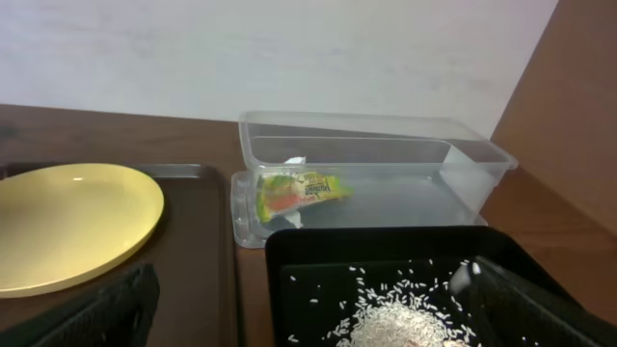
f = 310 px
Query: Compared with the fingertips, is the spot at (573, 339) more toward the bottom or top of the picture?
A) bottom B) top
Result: A) bottom
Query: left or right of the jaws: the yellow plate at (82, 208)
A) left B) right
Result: A) left
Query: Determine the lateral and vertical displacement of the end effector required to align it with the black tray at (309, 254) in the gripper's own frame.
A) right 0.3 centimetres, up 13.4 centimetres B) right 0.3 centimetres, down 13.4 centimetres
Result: B) right 0.3 centimetres, down 13.4 centimetres
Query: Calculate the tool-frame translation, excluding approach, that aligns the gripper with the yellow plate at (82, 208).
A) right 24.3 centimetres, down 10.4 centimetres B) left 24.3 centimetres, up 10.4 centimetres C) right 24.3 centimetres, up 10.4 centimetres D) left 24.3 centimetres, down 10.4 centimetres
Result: D) left 24.3 centimetres, down 10.4 centimetres
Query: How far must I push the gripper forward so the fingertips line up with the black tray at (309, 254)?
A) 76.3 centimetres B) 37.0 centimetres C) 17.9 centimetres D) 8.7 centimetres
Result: C) 17.9 centimetres
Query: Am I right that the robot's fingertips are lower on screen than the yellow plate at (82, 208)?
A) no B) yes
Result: B) yes
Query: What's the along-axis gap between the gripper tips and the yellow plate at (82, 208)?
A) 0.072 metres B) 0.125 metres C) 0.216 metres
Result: C) 0.216 metres
